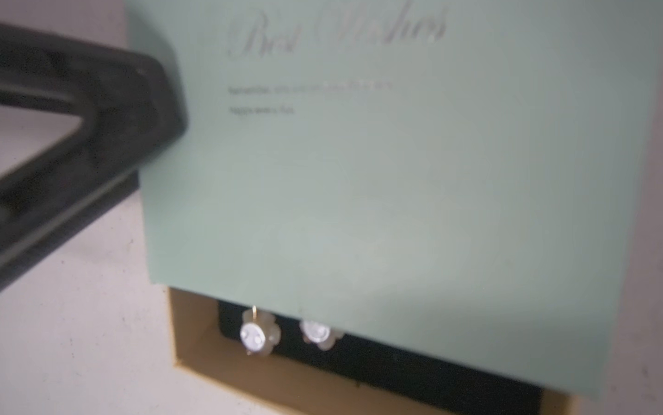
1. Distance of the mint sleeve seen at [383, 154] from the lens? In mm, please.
58
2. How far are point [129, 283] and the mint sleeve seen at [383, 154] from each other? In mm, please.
124
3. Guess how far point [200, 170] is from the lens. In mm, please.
70
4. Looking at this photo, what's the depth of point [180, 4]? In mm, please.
64
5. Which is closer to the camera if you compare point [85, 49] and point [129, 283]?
point [85, 49]
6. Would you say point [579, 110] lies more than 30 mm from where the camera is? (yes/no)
Yes
